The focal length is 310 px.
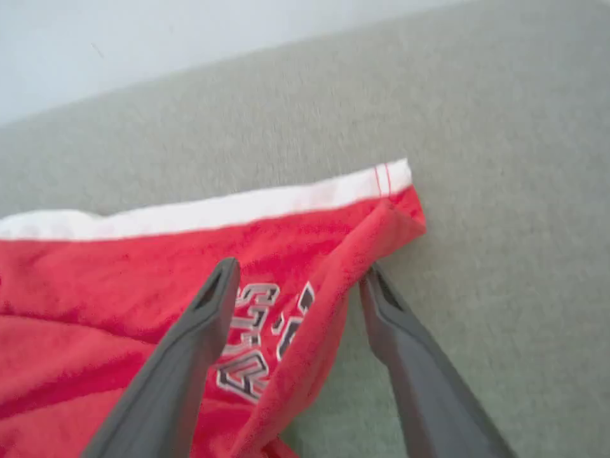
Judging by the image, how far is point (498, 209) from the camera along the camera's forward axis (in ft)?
0.512

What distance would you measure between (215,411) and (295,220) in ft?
0.295

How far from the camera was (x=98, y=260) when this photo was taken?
164 mm

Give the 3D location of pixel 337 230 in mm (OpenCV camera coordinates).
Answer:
(16, 1, 154)

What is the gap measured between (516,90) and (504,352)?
0.575 ft

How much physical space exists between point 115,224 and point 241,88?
150 millimetres

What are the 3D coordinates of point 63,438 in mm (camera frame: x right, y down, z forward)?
(-89, 77, 109)

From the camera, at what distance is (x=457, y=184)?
16.7cm

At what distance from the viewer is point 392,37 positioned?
0.272 metres

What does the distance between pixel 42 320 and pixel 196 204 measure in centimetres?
9.2

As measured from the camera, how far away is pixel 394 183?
0.160 metres

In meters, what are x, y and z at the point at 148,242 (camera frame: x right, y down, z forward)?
(-0.085, 0.007, 0.168)

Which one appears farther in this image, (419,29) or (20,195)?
(419,29)

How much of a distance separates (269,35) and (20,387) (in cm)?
43.2

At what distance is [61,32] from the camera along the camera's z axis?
0.370m

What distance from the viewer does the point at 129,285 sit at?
0.499ft

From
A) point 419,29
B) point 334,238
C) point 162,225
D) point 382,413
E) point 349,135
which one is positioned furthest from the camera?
point 419,29

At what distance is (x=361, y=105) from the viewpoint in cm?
21.7

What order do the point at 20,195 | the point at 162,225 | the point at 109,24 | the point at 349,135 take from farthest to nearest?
the point at 109,24 > the point at 20,195 > the point at 349,135 > the point at 162,225

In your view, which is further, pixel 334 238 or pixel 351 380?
pixel 334 238

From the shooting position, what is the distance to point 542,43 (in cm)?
23.6

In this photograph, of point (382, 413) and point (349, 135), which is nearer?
point (382, 413)

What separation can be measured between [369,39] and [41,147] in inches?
12.06
